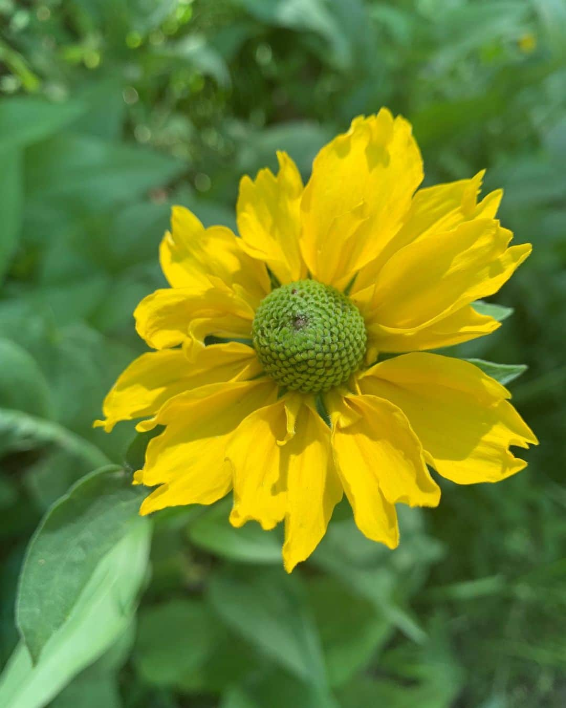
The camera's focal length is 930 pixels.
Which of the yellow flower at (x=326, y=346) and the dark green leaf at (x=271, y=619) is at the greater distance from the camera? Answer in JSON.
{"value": "dark green leaf"}

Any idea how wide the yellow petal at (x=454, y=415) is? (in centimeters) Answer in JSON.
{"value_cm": 1.6}

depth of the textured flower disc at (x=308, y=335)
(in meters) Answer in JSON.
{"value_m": 0.164}

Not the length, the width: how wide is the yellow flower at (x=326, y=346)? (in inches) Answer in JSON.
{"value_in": 3.3}

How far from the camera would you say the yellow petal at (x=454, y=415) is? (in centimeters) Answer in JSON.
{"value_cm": 15.9}

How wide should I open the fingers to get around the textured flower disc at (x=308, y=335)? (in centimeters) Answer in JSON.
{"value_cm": 1.9}

